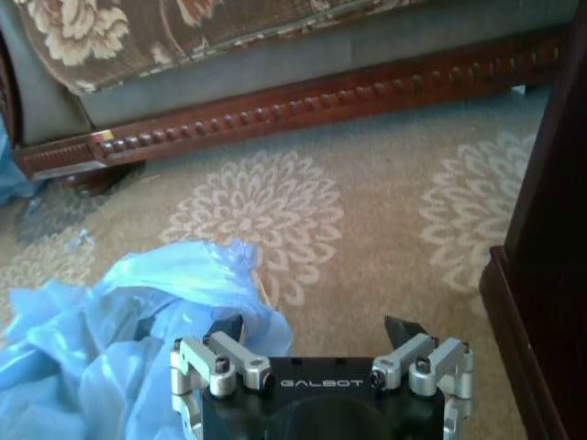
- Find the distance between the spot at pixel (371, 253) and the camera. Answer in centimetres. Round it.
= 58
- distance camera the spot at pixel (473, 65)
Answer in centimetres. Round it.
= 63
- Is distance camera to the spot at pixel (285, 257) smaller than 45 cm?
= nope
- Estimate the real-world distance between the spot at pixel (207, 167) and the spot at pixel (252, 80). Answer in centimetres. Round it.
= 27
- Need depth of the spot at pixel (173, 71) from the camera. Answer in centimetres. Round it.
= 67
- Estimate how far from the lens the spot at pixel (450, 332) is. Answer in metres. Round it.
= 0.46
